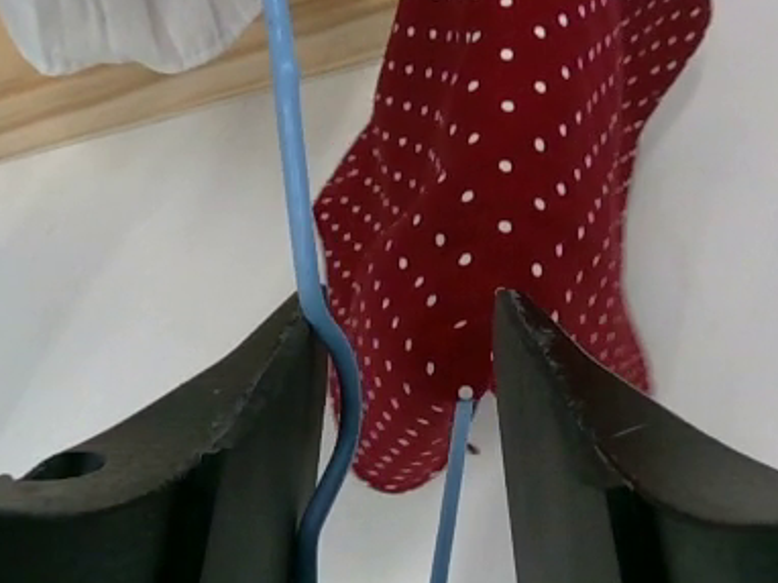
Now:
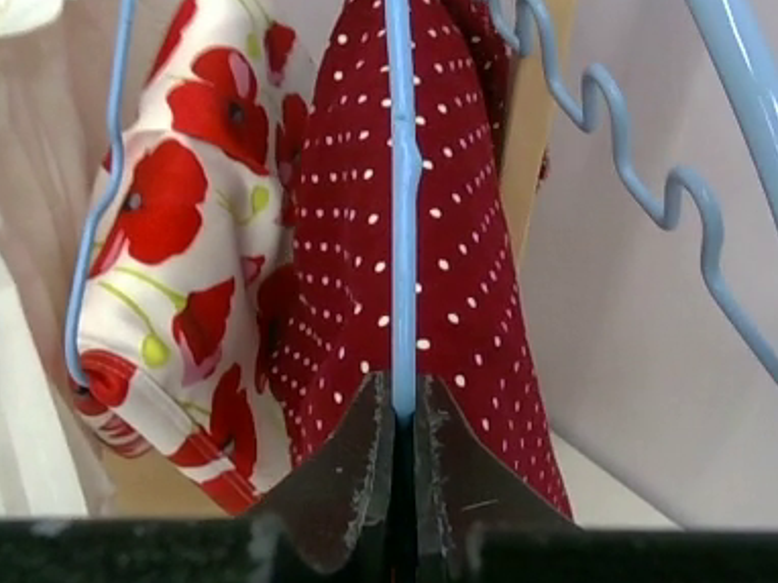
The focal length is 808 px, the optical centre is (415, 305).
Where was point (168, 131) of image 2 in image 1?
out of view
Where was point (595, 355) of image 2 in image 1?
out of view
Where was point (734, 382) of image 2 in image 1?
out of view
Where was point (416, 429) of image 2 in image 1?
on the gripper
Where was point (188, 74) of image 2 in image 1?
out of view
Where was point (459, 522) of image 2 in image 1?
on the gripper
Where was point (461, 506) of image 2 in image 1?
on the gripper
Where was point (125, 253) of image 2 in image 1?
out of view
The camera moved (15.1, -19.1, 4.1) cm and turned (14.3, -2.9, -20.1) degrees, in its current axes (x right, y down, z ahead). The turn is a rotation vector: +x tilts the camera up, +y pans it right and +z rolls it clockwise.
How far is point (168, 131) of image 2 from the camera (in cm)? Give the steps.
Match in image 1: out of view, so can't triangulate
Estimated depth ≈ 31.9 cm
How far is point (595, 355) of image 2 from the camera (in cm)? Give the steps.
Match in image 1: out of view, so can't triangulate
Estimated depth ≈ 58.1 cm
